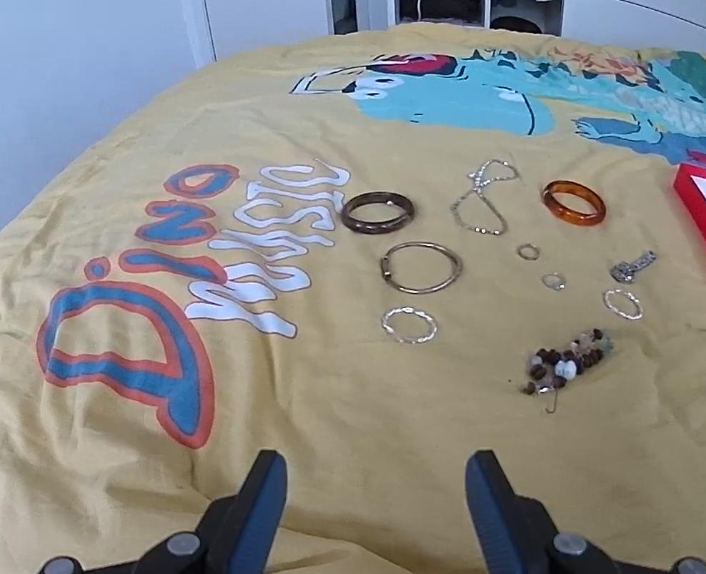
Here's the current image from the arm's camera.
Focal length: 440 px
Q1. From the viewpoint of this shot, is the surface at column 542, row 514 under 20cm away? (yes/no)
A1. yes

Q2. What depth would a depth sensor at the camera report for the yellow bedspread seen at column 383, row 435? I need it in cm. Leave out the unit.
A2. 25.7

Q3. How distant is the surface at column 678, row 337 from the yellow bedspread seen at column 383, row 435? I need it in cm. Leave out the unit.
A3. 26.3

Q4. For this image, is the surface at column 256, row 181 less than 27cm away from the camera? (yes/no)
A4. no

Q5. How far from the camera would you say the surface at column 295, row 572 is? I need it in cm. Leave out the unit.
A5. 18.2

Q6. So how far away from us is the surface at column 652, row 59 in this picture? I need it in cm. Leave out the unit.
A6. 97.1

